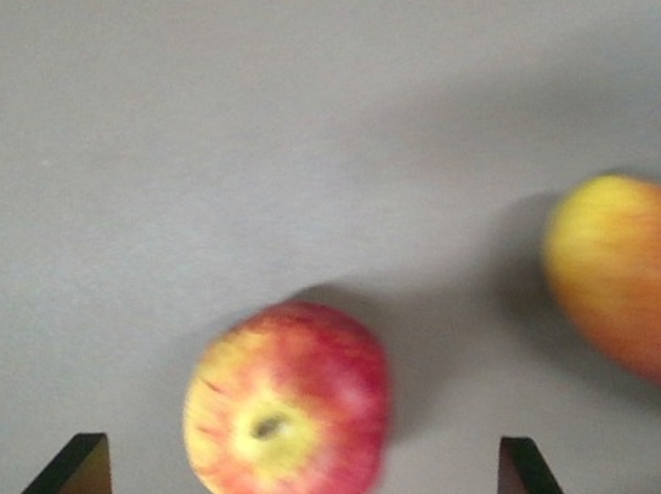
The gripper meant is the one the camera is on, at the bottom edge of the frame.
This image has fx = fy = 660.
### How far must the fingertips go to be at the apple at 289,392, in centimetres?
3.7 centimetres

